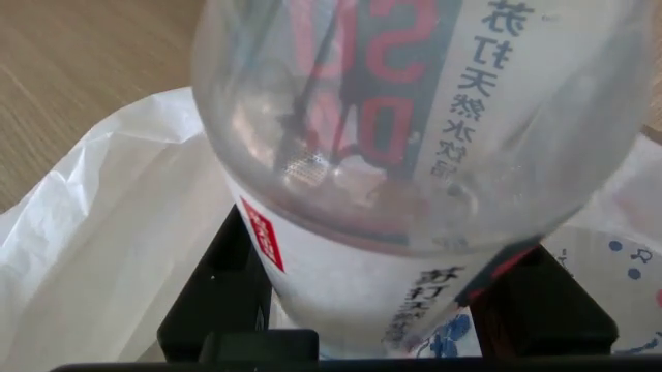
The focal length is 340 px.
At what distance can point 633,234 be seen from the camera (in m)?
0.150

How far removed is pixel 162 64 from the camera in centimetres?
33.2

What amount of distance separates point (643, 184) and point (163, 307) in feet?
0.755

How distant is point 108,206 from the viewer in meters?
0.152

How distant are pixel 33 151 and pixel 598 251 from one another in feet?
1.241

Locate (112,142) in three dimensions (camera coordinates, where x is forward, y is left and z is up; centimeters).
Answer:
(14.7, 9.5, 1.8)

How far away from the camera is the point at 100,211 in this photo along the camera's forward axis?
0.152 meters

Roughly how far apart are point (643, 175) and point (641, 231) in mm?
25

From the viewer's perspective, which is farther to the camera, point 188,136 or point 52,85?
point 52,85

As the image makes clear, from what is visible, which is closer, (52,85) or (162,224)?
(162,224)

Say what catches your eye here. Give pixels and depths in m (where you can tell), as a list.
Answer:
- bottle [415, 155]
- bag [103, 238]: 0.155 m

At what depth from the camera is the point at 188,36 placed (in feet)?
1.187

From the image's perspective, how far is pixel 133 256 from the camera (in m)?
0.163

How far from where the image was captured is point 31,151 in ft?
0.855

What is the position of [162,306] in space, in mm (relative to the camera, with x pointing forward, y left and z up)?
(172, 86, -64)

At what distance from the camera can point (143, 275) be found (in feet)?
0.545

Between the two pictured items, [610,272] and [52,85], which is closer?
[610,272]

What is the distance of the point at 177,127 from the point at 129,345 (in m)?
0.107
